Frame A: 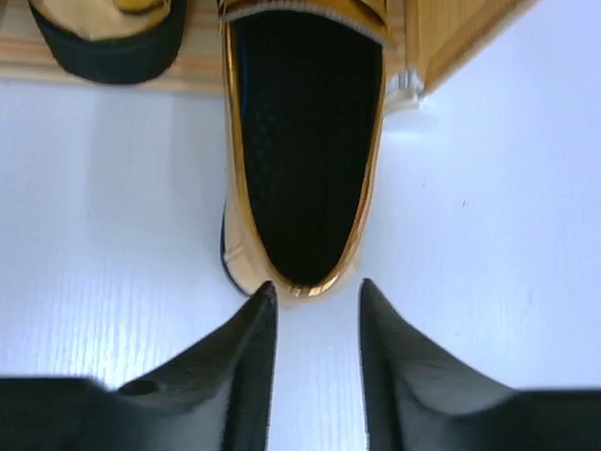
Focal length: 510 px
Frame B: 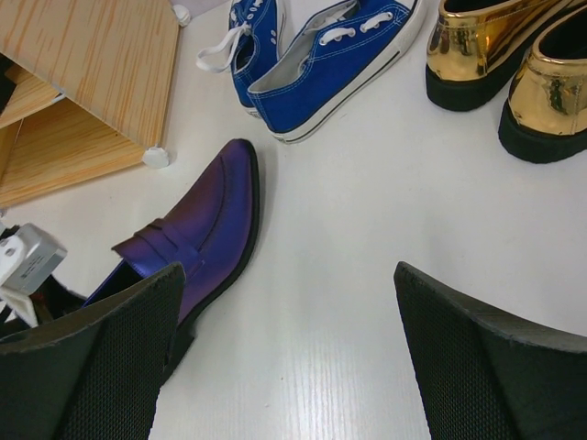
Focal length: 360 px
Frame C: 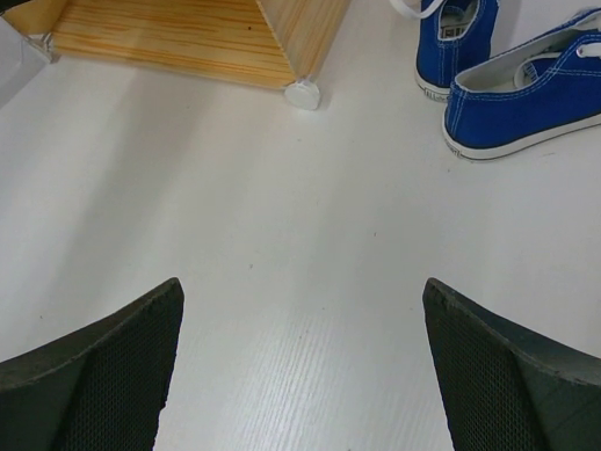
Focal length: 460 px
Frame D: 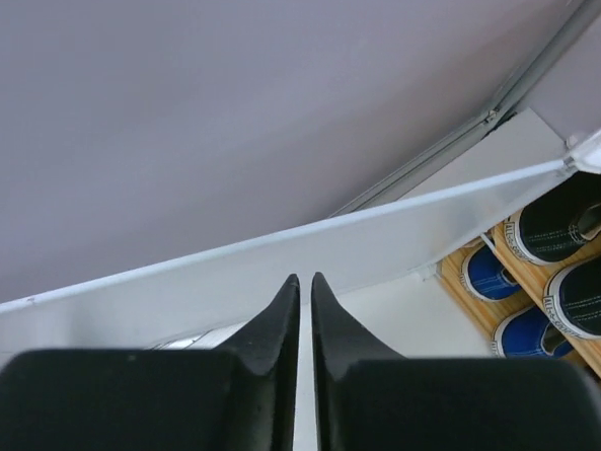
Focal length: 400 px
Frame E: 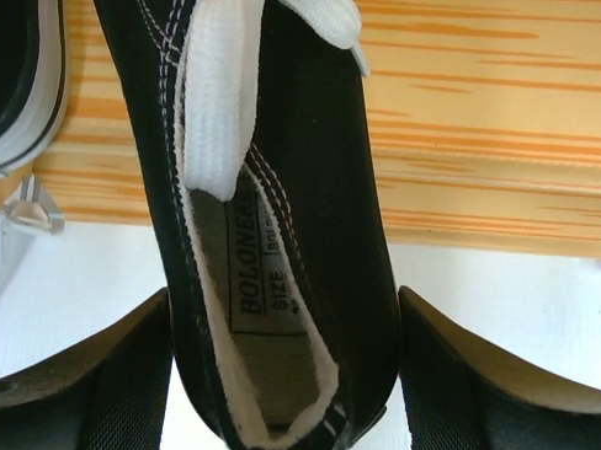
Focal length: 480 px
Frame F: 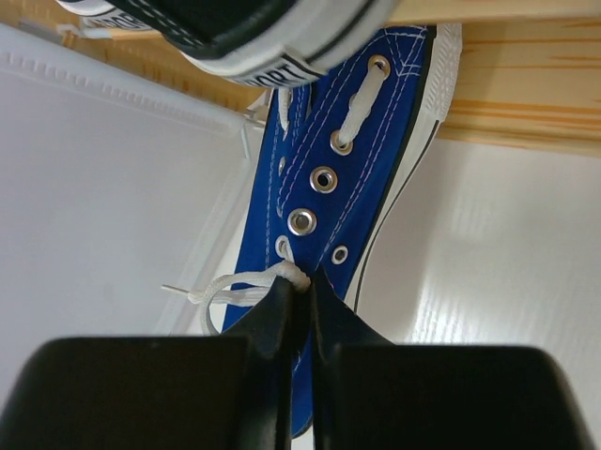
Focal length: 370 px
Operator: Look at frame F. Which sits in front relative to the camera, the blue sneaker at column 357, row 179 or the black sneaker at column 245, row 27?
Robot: the black sneaker
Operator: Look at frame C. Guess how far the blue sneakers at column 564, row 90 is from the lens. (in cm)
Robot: 35.3 cm
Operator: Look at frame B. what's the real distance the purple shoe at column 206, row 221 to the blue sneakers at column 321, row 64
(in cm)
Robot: 21.3 cm
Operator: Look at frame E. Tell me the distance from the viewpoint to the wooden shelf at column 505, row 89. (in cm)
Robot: 18.2 cm
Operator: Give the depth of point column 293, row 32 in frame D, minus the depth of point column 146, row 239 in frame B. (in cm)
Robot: -14.5 cm
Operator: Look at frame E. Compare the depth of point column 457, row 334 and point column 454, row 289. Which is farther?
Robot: point column 454, row 289
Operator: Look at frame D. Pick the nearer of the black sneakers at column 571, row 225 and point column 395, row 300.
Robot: the black sneakers at column 571, row 225
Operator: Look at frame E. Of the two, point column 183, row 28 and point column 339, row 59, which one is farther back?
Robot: point column 339, row 59
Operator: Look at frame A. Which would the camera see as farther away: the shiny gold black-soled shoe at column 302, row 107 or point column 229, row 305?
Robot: point column 229, row 305
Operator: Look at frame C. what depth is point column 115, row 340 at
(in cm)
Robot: 9.7 cm
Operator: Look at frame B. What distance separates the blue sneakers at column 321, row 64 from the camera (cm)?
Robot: 39.7 cm
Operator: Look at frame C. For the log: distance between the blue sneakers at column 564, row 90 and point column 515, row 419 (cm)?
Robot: 34.9 cm
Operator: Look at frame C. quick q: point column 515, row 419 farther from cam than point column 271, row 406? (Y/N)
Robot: N
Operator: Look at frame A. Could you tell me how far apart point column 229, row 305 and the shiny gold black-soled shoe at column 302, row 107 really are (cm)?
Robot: 12.1 cm
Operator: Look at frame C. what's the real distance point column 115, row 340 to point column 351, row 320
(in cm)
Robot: 30.5 cm
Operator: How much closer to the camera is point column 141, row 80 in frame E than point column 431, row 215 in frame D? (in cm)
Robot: 12.5 cm
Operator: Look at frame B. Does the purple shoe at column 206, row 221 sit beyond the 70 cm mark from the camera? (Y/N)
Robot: N
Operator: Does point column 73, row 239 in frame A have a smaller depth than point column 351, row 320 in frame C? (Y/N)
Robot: Y
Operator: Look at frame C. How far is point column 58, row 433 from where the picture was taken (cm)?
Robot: 7.5 cm
